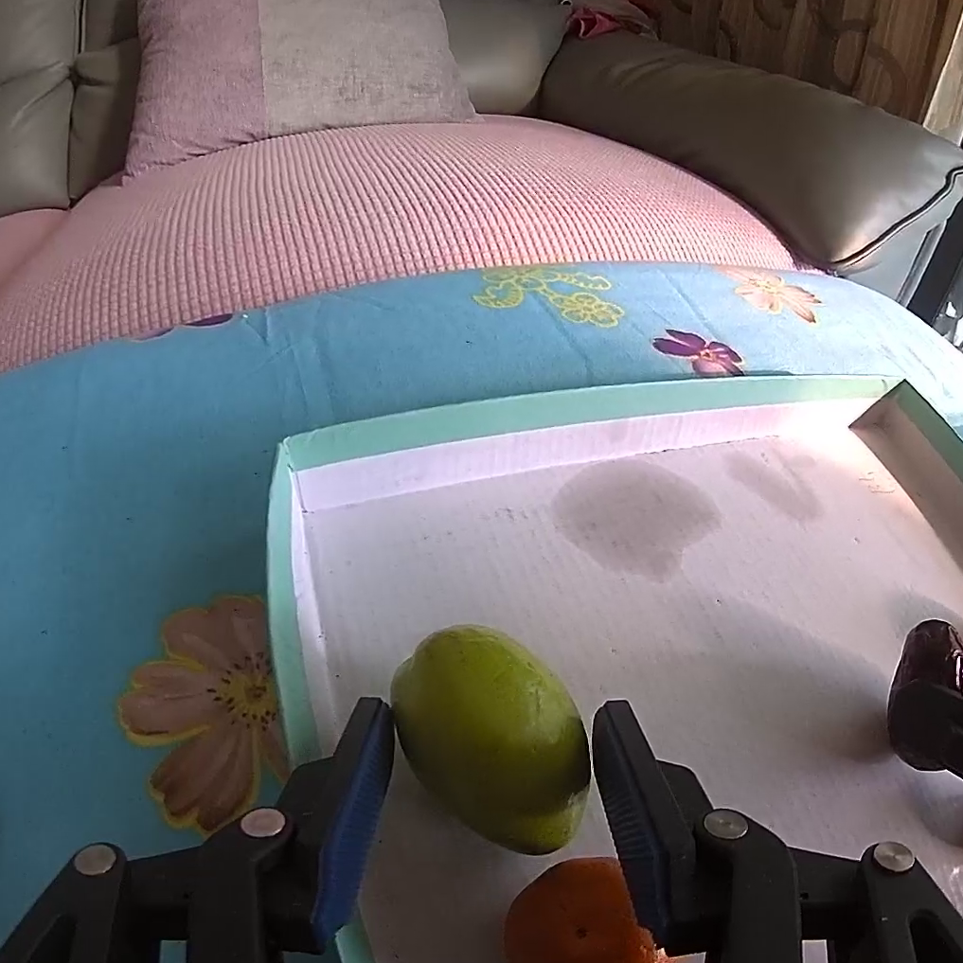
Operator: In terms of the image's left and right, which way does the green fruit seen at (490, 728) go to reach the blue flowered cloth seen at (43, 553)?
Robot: left
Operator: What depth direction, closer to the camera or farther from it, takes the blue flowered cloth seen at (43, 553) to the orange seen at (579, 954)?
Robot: closer
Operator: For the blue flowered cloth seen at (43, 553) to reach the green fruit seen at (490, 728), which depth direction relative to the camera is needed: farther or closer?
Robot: closer
